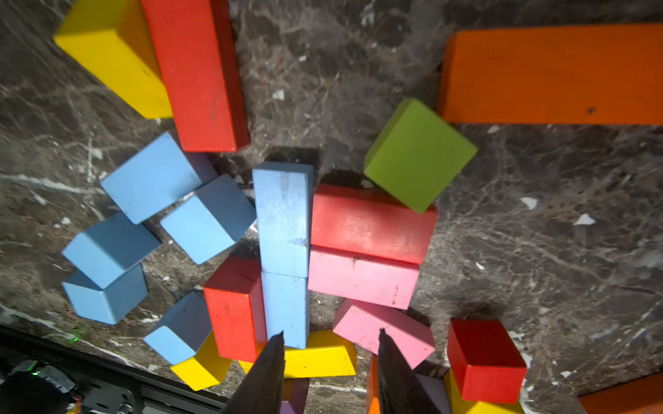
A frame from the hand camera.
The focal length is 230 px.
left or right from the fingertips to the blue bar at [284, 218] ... left
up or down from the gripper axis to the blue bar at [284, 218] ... up
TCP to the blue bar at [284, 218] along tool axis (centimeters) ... 5
